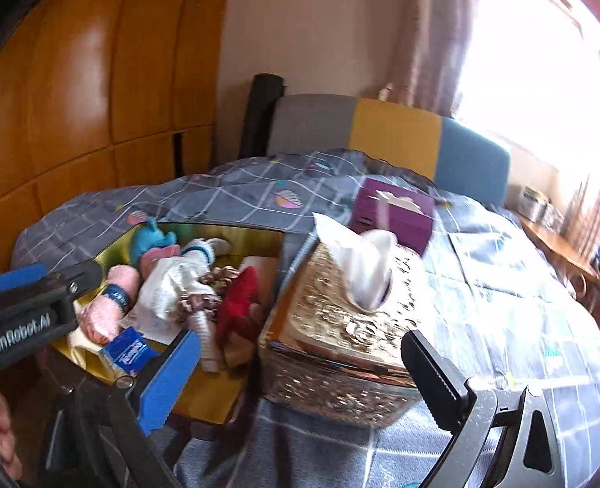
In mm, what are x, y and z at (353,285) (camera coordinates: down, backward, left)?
(28, -163, -37)

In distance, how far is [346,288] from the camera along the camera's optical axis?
17.0 centimetres

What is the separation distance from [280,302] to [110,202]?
0.702 metres

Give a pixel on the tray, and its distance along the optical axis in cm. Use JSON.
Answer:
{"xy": [210, 394], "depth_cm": 18.3}

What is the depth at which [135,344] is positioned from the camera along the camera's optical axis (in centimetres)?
17.7

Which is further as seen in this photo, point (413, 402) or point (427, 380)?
point (413, 402)

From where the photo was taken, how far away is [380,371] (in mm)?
120

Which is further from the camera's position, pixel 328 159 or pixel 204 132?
pixel 204 132

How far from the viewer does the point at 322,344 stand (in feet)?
0.427

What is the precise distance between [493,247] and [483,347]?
0.356 metres

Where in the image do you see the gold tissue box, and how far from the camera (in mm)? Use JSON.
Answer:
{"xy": [341, 331], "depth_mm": 138}

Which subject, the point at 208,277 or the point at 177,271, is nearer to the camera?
the point at 177,271

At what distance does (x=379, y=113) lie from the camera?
2.916 ft

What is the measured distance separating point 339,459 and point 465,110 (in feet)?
4.852

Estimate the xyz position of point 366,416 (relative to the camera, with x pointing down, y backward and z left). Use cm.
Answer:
(12.5, -14.0, -5.0)

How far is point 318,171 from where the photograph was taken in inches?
29.56

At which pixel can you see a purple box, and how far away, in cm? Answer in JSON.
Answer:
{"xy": [392, 216], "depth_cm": 26.4}

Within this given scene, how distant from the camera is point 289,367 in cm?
13.7

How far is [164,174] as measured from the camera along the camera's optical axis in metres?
1.082

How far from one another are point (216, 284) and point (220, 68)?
5.016 ft
